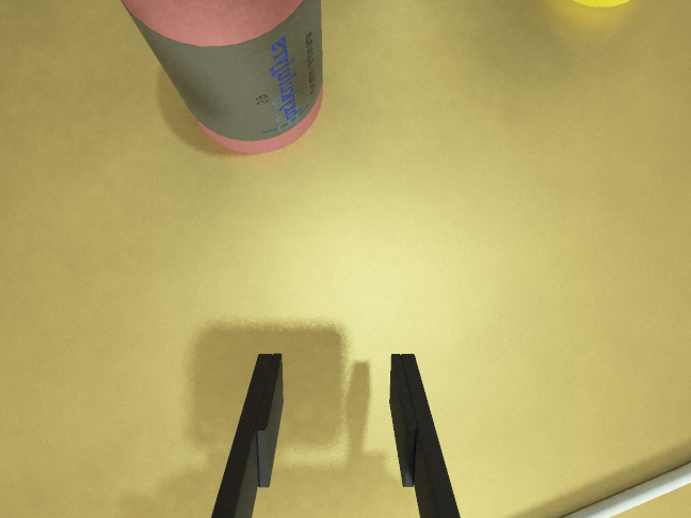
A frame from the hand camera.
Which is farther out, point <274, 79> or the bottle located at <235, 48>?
Point <274, 79>

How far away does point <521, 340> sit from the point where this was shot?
219 millimetres

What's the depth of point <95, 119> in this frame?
226 millimetres

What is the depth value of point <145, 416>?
211 millimetres

